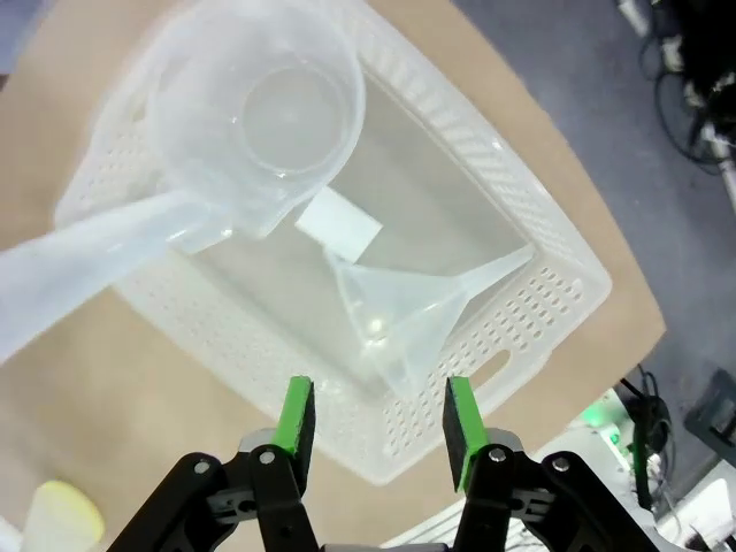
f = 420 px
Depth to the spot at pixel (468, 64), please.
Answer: 252 mm
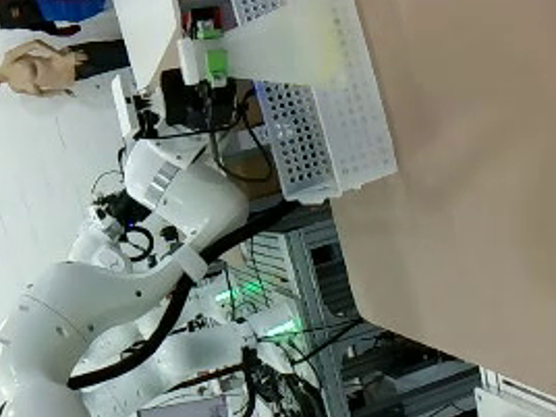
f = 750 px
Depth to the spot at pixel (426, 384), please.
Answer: 2146 mm
